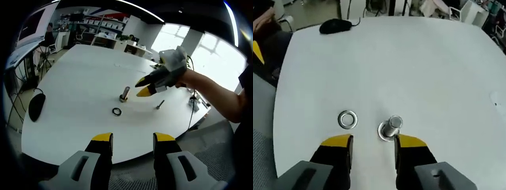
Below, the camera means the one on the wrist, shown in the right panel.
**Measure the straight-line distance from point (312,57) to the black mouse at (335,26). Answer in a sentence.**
The real-world distance between point (312,57) and the black mouse at (335,26) is approximately 13.9cm.

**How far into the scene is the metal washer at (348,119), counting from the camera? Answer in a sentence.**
The z-distance from the camera to the metal washer at (348,119) is 22.0cm.

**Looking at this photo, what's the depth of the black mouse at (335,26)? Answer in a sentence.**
The range from the camera to the black mouse at (335,26) is 34.0cm.

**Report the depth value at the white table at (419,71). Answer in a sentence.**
The range from the camera to the white table at (419,71) is 29.8cm.

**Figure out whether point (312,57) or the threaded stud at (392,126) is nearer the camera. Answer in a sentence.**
Looking at the threaded stud at (392,126) and point (312,57), the camera sits closer to the threaded stud at (392,126).

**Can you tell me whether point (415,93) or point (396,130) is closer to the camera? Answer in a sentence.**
The nearer to the camera, of point (415,93) and point (396,130), is point (396,130).

